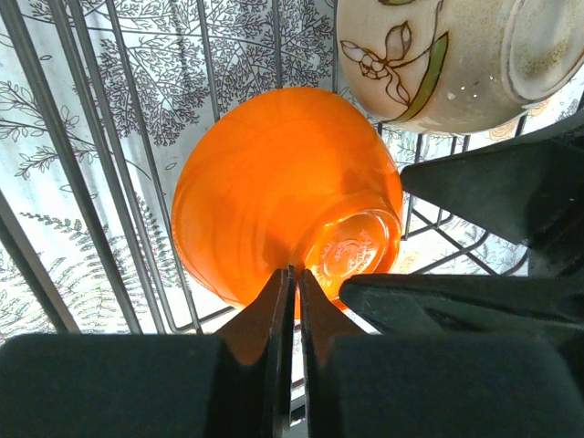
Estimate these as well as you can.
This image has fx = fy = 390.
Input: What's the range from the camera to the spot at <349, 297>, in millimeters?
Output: 148 mm
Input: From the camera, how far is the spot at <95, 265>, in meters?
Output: 0.196 m
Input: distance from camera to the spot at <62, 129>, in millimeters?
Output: 161 mm
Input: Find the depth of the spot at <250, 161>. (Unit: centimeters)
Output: 15.2 cm
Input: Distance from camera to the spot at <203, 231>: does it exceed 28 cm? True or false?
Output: false
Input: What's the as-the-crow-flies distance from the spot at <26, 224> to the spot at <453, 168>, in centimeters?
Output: 20.2 cm
